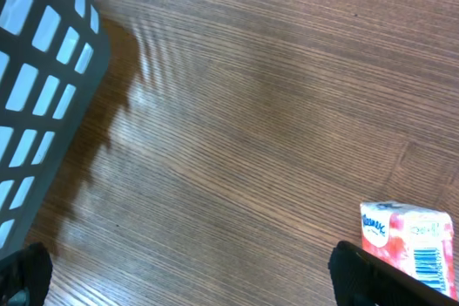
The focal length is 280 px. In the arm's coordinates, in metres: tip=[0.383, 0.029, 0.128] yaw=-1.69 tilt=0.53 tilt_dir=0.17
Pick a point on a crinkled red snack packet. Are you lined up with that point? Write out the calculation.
Crinkled red snack packet: pixel (407, 230)
Spot straight below the gripper: (219, 207)
Offset right in the picture: about 0.113 m
Offset up in the picture: about -0.005 m
Picture right, in the arm's axes = (cos(yaw), sin(yaw)) = (cos(-1.69), sin(-1.69)) = (-0.119, -0.993)
Picture up, in the arm's axes = (-sin(yaw), cos(yaw)) = (0.993, -0.119)
Move = offset right * picture right + offset up * picture up = 0.113 * (-0.119, -0.993) + (-0.005) * (0.993, -0.119) = (-0.018, -0.112) m
Target = tip + move = (0.383, 0.029) + (-0.018, -0.112) = (0.365, -0.083) m
Distance to move = sqrt((-0.018)^2 + (-0.112)^2) = 0.113 m
Lined up (within 0.02 m)? 0.113 >= 0.02, so no
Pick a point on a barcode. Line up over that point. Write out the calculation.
Barcode: pixel (428, 258)
Spot straight below the gripper: (219, 207)
Offset right in the picture: about 0.123 m
Offset up in the picture: about -0.019 m
Picture right, in the arm's axes = (cos(yaw), sin(yaw)) = (cos(-1.69), sin(-1.69)) = (-0.119, -0.993)
Picture up, in the arm's axes = (-sin(yaw), cos(yaw)) = (0.993, -0.119)
Move = offset right * picture right + offset up * picture up = 0.123 * (-0.119, -0.993) + (-0.019) * (0.993, -0.119) = (-0.034, -0.120) m
Target = tip + move = (0.383, 0.029) + (-0.034, -0.120) = (0.349, -0.091) m
Distance to move = sqrt((-0.034)^2 + (-0.120)^2) = 0.125 m
Lined up to begin with (within 0.02 m)? 0.125 >= 0.02, so no
